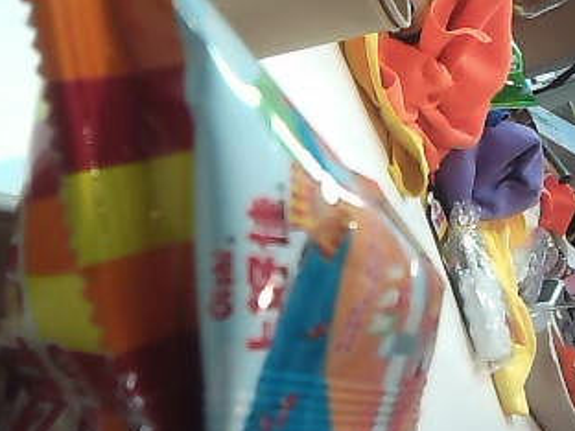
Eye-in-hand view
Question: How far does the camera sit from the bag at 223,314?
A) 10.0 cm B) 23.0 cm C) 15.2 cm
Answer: A

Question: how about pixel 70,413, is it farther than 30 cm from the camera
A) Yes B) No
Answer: B

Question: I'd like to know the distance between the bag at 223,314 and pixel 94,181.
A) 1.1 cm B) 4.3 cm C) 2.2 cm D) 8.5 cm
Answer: C

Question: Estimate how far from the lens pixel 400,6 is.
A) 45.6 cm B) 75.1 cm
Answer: A

